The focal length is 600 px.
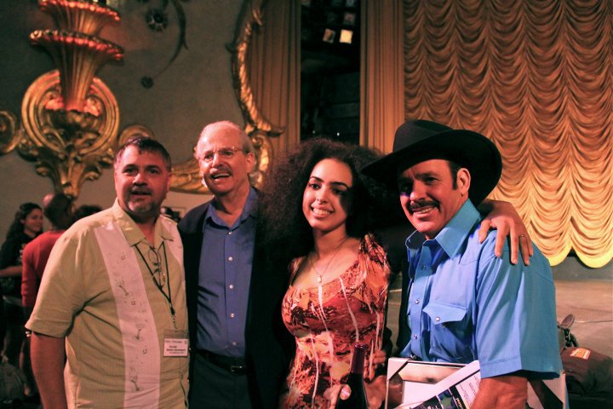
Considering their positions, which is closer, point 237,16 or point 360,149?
point 360,149

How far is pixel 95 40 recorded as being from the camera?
4707 mm

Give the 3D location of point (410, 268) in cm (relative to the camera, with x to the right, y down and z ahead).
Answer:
(27, 17, 156)

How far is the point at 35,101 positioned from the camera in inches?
190

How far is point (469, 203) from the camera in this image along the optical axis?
142cm

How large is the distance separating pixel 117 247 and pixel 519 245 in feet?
3.81

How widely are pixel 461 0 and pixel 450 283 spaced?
8.23 meters

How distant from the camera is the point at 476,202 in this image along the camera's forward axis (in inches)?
60.5

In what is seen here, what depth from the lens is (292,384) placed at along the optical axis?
1804 millimetres

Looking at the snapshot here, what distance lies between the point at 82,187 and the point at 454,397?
4.53 m

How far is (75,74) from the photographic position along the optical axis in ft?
15.6

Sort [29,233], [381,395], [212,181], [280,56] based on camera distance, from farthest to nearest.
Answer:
[280,56]
[29,233]
[212,181]
[381,395]

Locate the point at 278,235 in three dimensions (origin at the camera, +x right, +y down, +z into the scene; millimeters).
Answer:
(-92, 104, 2016)

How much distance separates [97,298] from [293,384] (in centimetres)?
63

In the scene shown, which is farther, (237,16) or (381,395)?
(237,16)

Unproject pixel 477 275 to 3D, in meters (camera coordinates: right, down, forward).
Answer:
(0.36, 0.15, 1.29)

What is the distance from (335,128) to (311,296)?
8.57m

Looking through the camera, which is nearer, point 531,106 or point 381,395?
point 381,395

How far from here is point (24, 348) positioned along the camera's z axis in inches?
162

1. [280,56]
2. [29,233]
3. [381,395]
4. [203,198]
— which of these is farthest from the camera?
[280,56]

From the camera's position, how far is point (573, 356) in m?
2.78

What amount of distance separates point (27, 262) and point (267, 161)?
3.46 m

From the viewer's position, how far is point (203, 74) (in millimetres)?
6086
